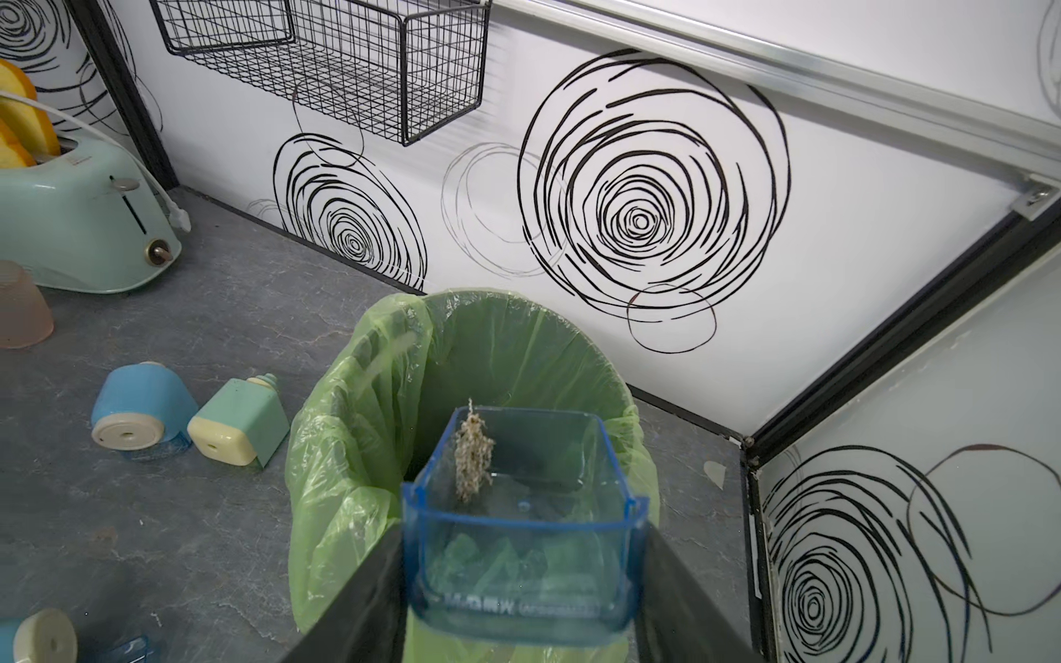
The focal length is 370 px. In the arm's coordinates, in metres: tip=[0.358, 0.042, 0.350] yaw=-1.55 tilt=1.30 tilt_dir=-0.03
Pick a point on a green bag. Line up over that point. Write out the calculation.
Green bag: pixel (436, 351)
Where the gripper would land: below the image
Offset right in the image ≈ -0.049 m
Offset up in the image ≈ 0.177 m
Image right, in the arm's axes = (cos(yaw), sin(yaw)) = (cos(-1.55), sin(-1.55)) = (0.021, -1.000)
Image up, in the arm's axes = (-sin(yaw), cos(yaw)) = (1.000, 0.021)
Move = offset right * image right + offset up * image up = -0.049 * (0.021, -1.000) + 0.177 * (1.000, 0.021) = (0.176, 0.053) m
Goal = tip + move = (0.358, 0.042) + (0.176, 0.053) = (0.534, 0.095) m
Length of the move = sqrt(0.176^2 + 0.053^2) = 0.184 m
Already lined up (within 0.02 m)? 0.184 >= 0.02, so no
